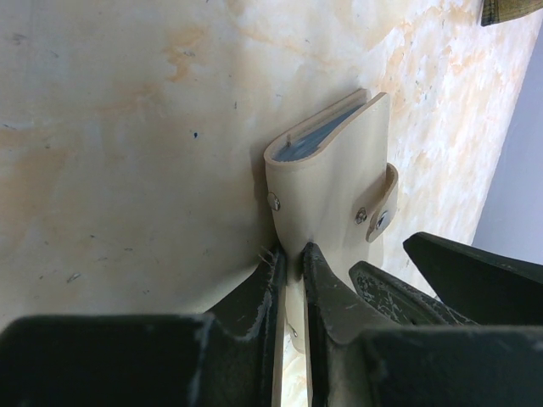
- Based on this photo, what's the distance between point <457, 30> and point <358, 80>? Give it in centimetres.
- 12.6 cm
- Depth-wise, how much farther is point <364, 169> than point <174, 236>? Give it in centimetres.
- 4.7 cm
- What's the spatial distance between point <364, 169> and point <471, 119>? Give it in centimetres.
- 22.8 cm
- What's the depth of point <523, 121> in this frame? Give it in centimetres.
- 51.0 cm
- I'd like the distance from the camera to point <457, 30>. Give it in centimetres.
- 23.4 cm
- Give the depth of point <64, 140> relative to the camera. Give it in centimetres.
- 8.1 cm
- Work out how far point <64, 140> is from point <523, 121>. Give it in centimetres.
- 60.5 cm
